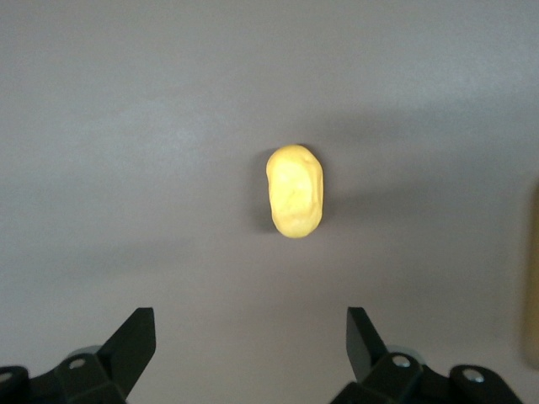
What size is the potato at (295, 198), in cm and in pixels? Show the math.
Actual size ~ 8.9 cm
Opposite edges: (292, 144), (298, 238)
Apparent size = sqrt((298 - 292)**2 + (238 - 144)**2) = 94 px
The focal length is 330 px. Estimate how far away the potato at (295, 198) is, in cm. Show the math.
Distance = focal length * actual size / apparent size = 330 * 8.9 / 94 = 31.2 cm
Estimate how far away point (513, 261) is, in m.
0.36
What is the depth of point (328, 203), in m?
0.35
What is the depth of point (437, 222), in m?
0.36
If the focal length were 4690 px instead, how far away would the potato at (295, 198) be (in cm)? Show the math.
Distance = focal length * actual size / apparent size = 4690 * 8.9 / 94 = 444.1 cm
